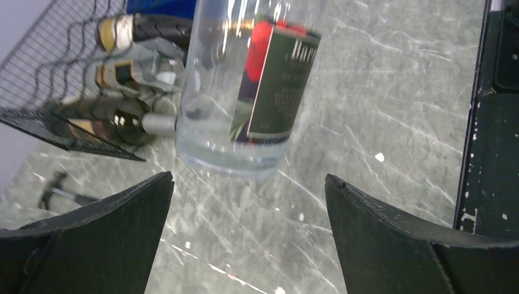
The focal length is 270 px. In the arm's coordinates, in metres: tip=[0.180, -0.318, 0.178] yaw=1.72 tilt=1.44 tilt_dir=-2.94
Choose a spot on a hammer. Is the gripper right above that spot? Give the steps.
Hammer: at (52, 189)
Where the gripper would land: (306, 238)
Error right in the image ≈ -0.416 m
Error up in the image ≈ 0.099 m
Image right, in the arm's axes = (cos(yaw), sin(yaw)) = (cos(1.72), sin(1.72)) = (-0.149, 0.989)
Image up, in the arm's axes = (-sin(yaw), cos(yaw)) = (-0.989, -0.149)
Move = error right * image right + error up * image up = -0.416 * (-0.149, 0.989) + 0.099 * (-0.989, -0.149) = (-0.036, -0.426) m
New position = tip + move = (0.180, -0.318) + (-0.036, -0.426) = (0.144, -0.744) m
Distance to move = sqrt((-0.036)^2 + (-0.426)^2) = 0.428 m
Lined up (within 0.02 m)? 0.428 >= 0.02, so no
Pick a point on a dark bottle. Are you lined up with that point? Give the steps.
Dark bottle: at (115, 119)
Where the gripper would land: (306, 238)
Error right in the image ≈ -0.237 m
Error up in the image ≈ 0.158 m
Image right, in the arm's axes = (cos(yaw), sin(yaw)) = (cos(1.72), sin(1.72)) = (-0.149, 0.989)
Image up, in the arm's axes = (-sin(yaw), cos(yaw)) = (-0.989, -0.149)
Move = error right * image right + error up * image up = -0.237 * (-0.149, 0.989) + 0.158 * (-0.989, -0.149) = (-0.121, -0.258) m
New position = tip + move = (0.180, -0.318) + (-0.121, -0.258) = (0.059, -0.576) m
Distance to move = sqrt((-0.121)^2 + (-0.258)^2) = 0.285 m
Lined up (within 0.02 m)? 0.285 >= 0.02, so no
